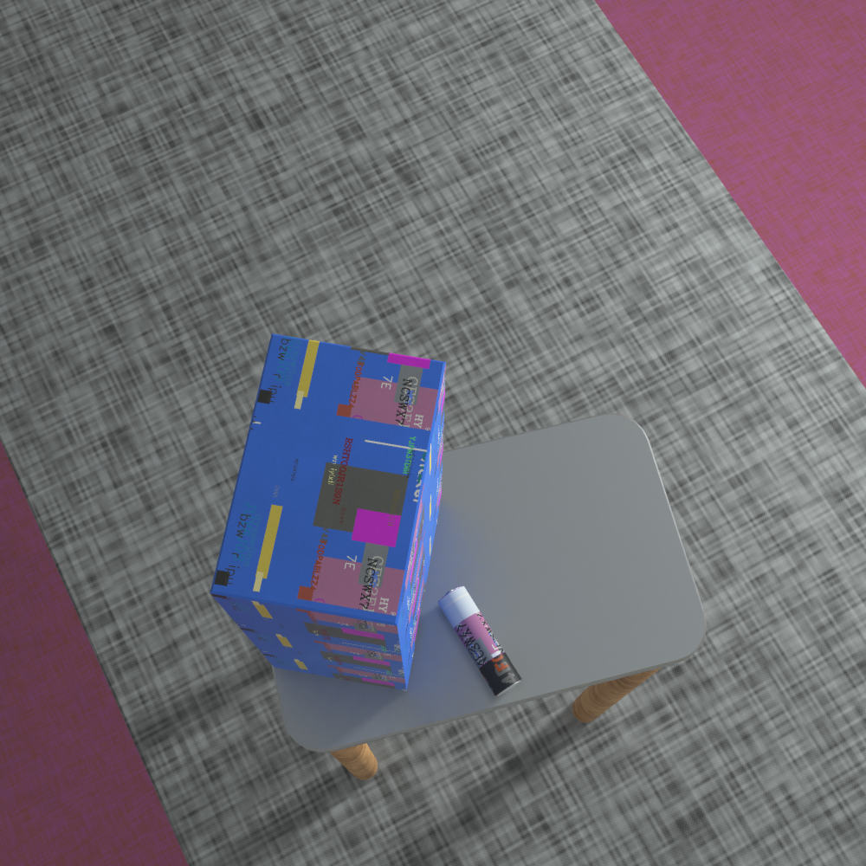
- Measure how much further back the battery at (x=479, y=641) is relative to pixel (x=366, y=378).
- 128 mm
- Length of the straight line joining the battery at (x=479, y=641) and the box at (x=336, y=510)?
- 167 mm
- Estimate how far from the lens the box at (x=336, y=510) is.
- 397 mm
- What distance separates pixel (x=225, y=482) from pixel (x=211, y=294)?
- 157 mm
- Compute the depth of pixel (x=211, y=294) in camera coordinates.
- 954 mm
- Estimate the true distance between pixel (x=356, y=644) and pixel (x=581, y=700).
- 394 mm
